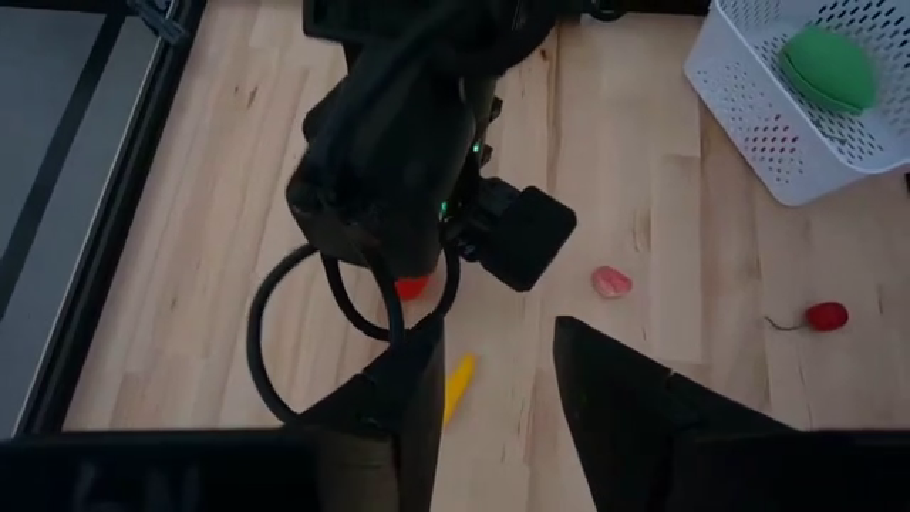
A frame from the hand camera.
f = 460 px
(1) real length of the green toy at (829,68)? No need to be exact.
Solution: 8 cm.
